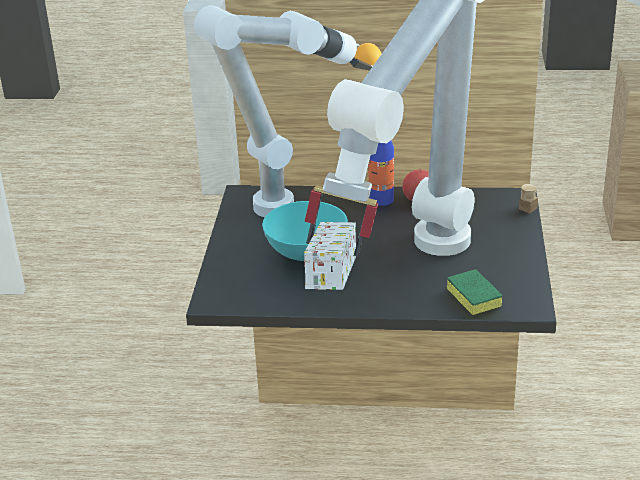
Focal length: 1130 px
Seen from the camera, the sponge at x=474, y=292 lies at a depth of 2.29m.
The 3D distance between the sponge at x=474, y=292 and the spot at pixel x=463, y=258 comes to 0.17m.
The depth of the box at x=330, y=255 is 2.01m.
